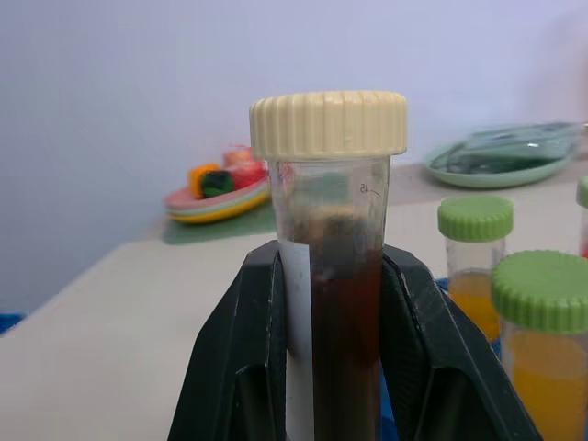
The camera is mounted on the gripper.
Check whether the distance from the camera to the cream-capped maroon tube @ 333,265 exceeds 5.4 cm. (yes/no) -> yes
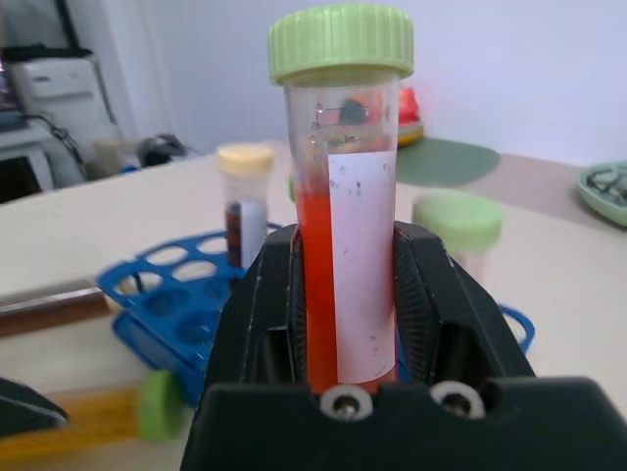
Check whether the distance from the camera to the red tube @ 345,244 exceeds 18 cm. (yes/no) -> no
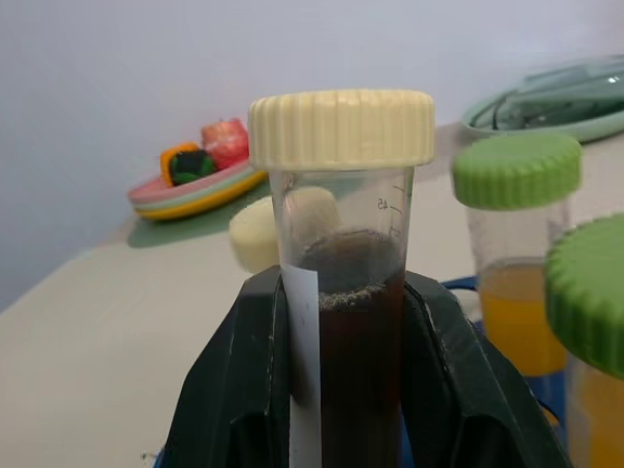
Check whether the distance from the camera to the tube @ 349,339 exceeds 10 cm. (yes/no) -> no
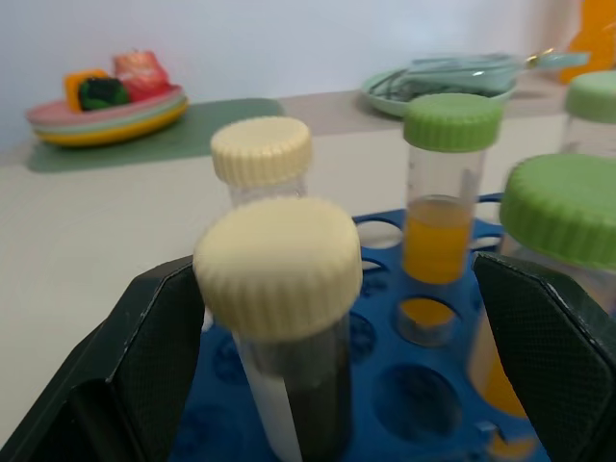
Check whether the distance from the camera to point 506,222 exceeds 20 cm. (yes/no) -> no
